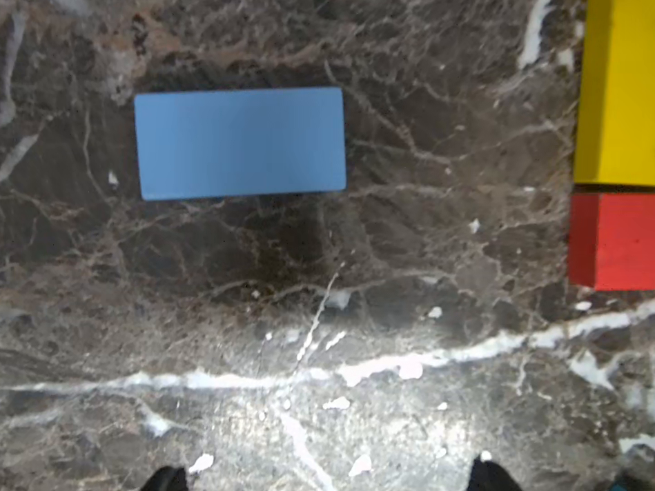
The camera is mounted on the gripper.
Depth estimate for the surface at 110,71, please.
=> It's 5.6 inches away.
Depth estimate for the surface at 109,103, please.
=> It's 5.6 inches away.
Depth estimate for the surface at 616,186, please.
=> It's 6.4 inches away.
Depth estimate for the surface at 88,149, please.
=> It's 5.7 inches away.
